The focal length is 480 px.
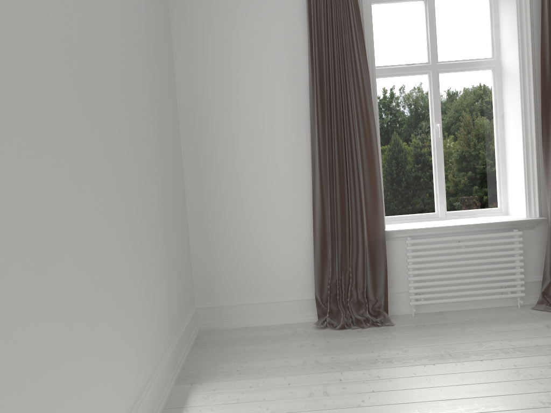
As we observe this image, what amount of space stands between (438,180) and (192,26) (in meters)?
2.34

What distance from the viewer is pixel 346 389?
252cm

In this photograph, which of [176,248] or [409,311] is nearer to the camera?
[176,248]

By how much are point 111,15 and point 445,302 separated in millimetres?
2991

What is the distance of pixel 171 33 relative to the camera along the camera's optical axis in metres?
3.61

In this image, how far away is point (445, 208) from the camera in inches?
160

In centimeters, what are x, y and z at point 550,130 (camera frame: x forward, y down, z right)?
(358, -57, 206)

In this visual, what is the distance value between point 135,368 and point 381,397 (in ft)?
3.98

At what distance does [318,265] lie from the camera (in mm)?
3643

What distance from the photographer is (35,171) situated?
4.44 feet

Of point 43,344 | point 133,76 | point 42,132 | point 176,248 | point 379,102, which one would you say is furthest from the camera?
point 379,102

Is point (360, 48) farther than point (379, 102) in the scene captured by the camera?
No

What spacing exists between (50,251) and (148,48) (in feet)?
5.87

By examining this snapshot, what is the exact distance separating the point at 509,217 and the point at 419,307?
1.04 m

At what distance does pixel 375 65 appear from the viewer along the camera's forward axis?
4000mm

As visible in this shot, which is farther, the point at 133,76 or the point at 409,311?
the point at 409,311

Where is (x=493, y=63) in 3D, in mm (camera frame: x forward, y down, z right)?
(3974, -1190, 1813)

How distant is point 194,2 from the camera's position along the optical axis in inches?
142

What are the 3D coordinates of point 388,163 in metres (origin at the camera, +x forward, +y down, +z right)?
(4.05, -0.36, 0.96)

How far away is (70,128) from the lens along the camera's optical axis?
1.62 m

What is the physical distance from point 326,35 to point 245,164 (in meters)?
1.13

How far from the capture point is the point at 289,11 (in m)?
3.62

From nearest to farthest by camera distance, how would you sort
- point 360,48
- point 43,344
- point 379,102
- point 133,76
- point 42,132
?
point 43,344
point 42,132
point 133,76
point 360,48
point 379,102
